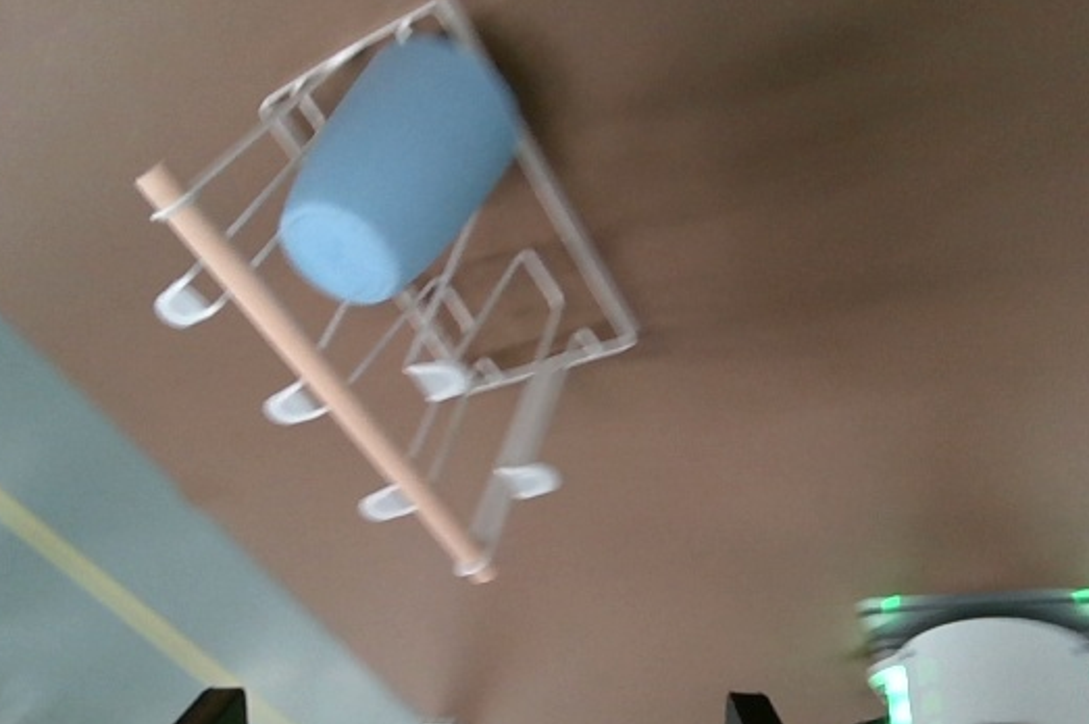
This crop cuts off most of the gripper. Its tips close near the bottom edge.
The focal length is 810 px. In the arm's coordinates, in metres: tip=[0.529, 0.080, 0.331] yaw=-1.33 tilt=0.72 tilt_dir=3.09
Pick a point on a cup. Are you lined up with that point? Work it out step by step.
Cup: pixel (394, 169)
Going straight down, the gripper lands at: (679, 67)
Error right in the image ≈ -0.101 m
Error up in the image ≈ -0.002 m
Image right, in the arm's axes = (cos(yaw), sin(yaw)) = (cos(-1.33), sin(-1.33)) = (0.238, -0.971)
Image up, in the arm's axes = (-sin(yaw), cos(yaw)) = (0.971, 0.238)
Move = error right · image right + error up · image up = -0.101 · (0.238, -0.971) + (-0.002) · (0.971, 0.238) = (-0.026, 0.098) m
Goal = tip + move = (0.529, 0.080) + (-0.026, 0.098) = (0.503, 0.178) m
Distance to move = √((-0.026)² + 0.098²) = 0.101 m
Lined up (within 0.02 m)? 0.101 ≥ 0.02, so no
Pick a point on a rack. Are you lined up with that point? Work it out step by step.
Rack: pixel (494, 340)
Going straight down, the gripper lands at: (679, 67)
Error right in the image ≈ -0.105 m
Error up in the image ≈ -0.194 m
Image right, in the arm's axes = (cos(yaw), sin(yaw)) = (cos(-1.33), sin(-1.33)) = (0.238, -0.971)
Image up, in the arm's axes = (-sin(yaw), cos(yaw)) = (0.971, 0.238)
Move = error right · image right + error up · image up = -0.105 · (0.238, -0.971) + (-0.194) · (0.971, 0.238) = (-0.213, 0.056) m
Goal = tip + move = (0.529, 0.080) + (-0.213, 0.056) = (0.316, 0.136) m
Distance to move = √((-0.213)² + 0.056²) = 0.220 m
Lined up (within 0.02 m)? 0.220 ≥ 0.02, so no
